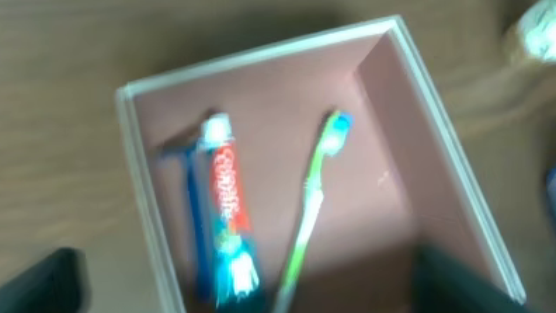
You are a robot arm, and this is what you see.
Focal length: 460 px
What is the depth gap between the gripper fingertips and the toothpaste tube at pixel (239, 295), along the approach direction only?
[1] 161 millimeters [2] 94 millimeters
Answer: 1
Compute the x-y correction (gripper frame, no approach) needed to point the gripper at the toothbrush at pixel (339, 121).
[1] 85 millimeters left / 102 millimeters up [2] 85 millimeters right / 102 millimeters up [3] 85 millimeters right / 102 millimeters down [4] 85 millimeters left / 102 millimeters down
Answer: 3
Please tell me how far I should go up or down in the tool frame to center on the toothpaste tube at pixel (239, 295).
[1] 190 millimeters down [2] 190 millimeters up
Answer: 1
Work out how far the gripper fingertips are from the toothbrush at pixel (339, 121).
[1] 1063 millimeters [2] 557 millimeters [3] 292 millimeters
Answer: 3
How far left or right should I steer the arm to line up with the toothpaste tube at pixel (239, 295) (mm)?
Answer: 3 millimeters right.
